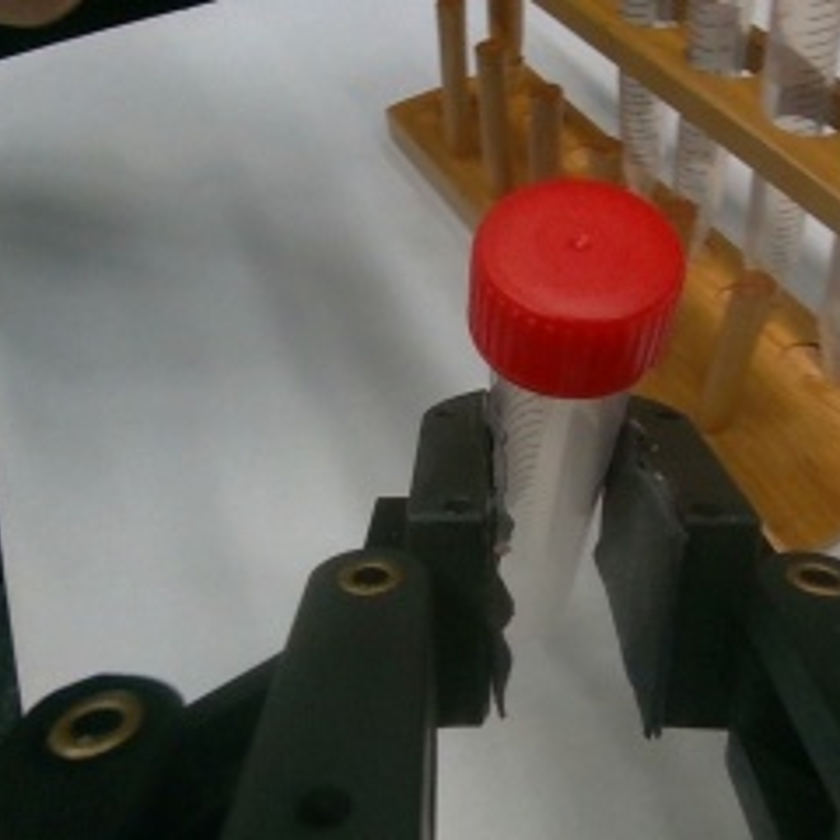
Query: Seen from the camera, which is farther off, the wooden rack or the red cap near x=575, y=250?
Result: wooden rack
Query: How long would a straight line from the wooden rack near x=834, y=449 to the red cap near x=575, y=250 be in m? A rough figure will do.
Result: 0.18
